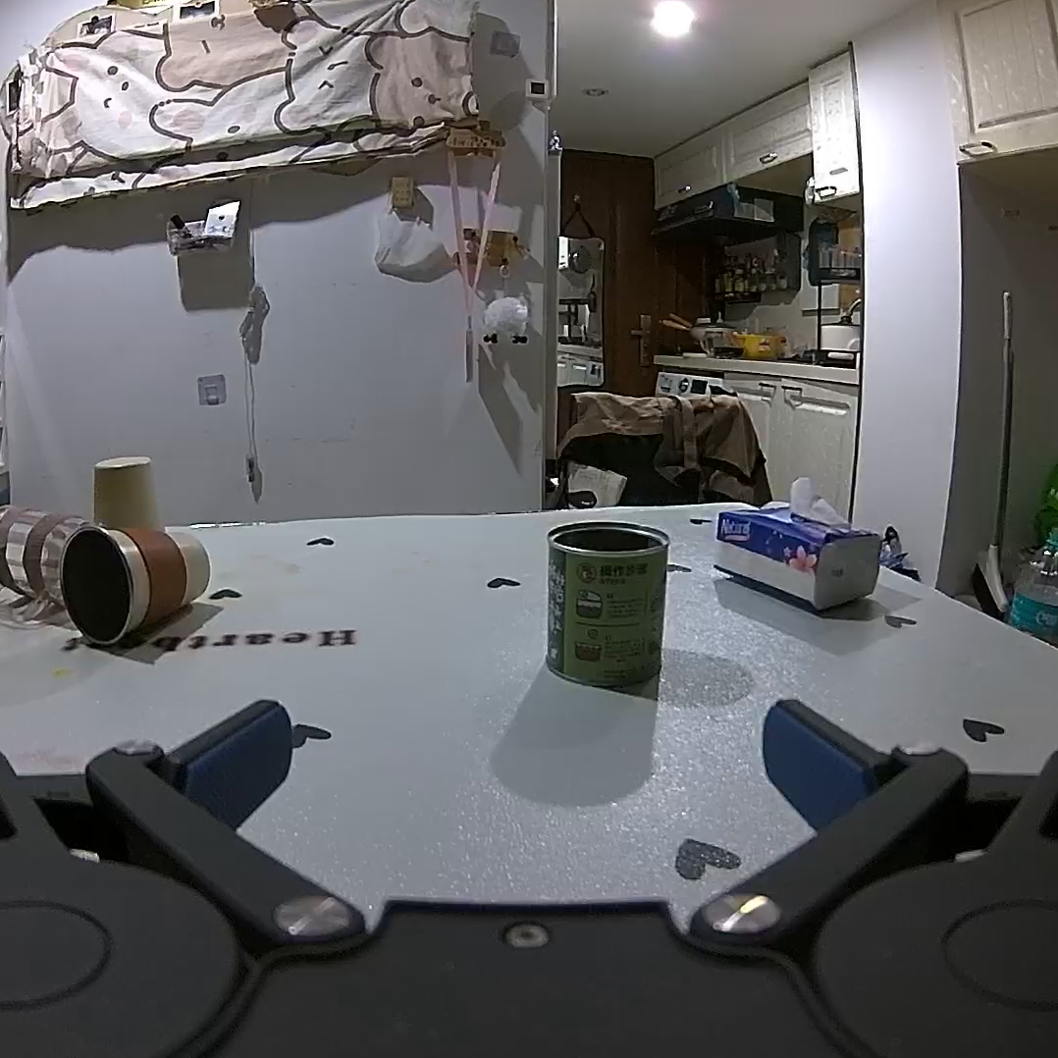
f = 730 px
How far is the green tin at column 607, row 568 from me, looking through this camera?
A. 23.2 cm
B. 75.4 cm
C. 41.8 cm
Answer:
C.
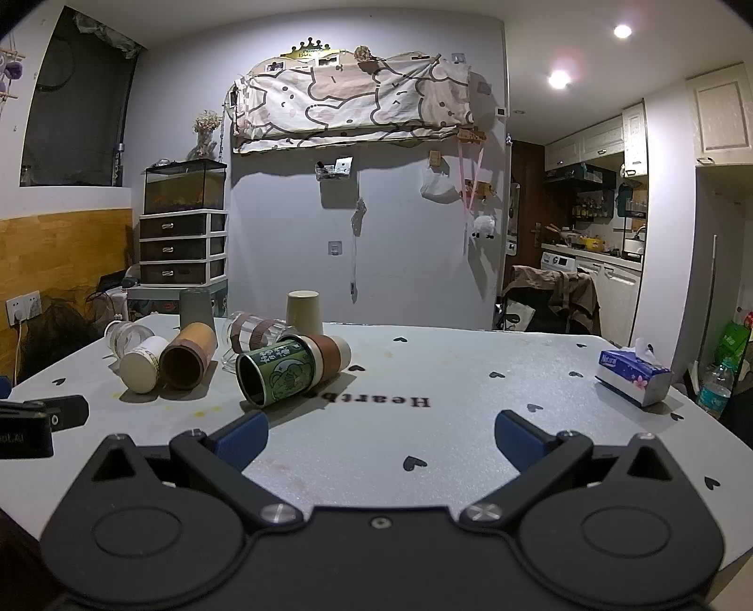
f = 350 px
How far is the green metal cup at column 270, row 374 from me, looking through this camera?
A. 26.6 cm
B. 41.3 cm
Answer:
B.
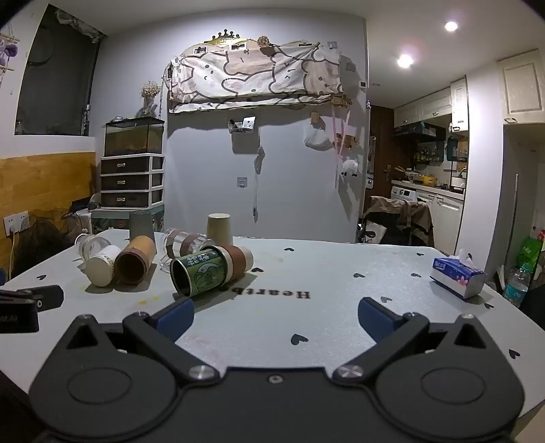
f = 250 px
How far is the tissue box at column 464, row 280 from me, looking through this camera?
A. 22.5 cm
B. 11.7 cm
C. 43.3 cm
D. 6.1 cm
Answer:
C.
